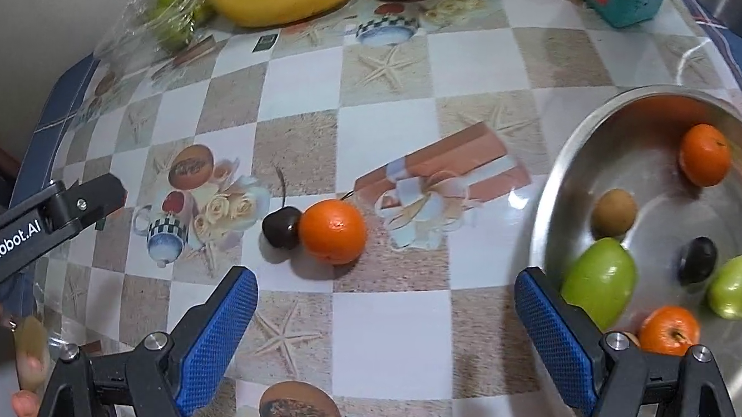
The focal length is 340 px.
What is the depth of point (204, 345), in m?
0.072
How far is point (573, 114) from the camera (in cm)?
19.7
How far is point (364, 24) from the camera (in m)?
0.266
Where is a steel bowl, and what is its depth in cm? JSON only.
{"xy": [568, 152], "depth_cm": 15.8}
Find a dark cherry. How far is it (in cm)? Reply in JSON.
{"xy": [281, 227], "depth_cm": 19.0}
